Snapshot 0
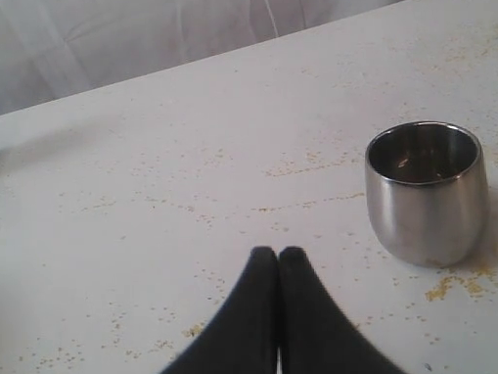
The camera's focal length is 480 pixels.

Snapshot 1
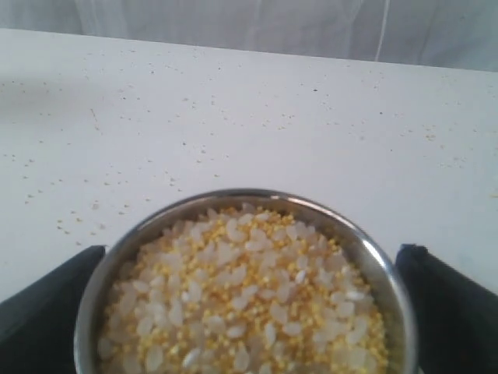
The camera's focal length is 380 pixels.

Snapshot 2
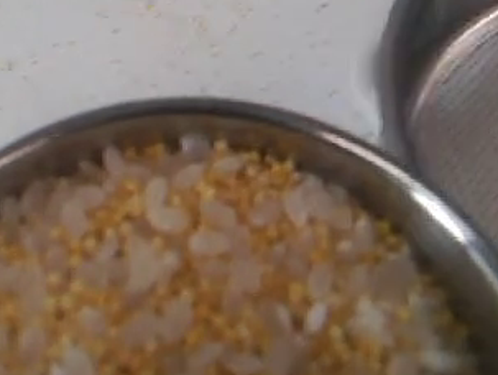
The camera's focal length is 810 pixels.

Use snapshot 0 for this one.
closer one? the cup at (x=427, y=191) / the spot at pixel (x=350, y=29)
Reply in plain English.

Looking at the cup at (x=427, y=191) and the spot at pixel (x=350, y=29), the camera sits closer to the cup at (x=427, y=191).

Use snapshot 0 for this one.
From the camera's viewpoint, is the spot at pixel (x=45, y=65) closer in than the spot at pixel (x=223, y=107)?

no

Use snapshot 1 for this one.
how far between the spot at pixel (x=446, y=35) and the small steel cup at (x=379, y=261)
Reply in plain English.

From the spot at pixel (x=446, y=35) to the small steel cup at (x=379, y=261) it is 44.1 cm.

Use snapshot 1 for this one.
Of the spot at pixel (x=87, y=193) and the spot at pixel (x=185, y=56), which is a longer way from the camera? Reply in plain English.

Given the spot at pixel (x=87, y=193) and the spot at pixel (x=185, y=56), the farther one from the lens is the spot at pixel (x=185, y=56).

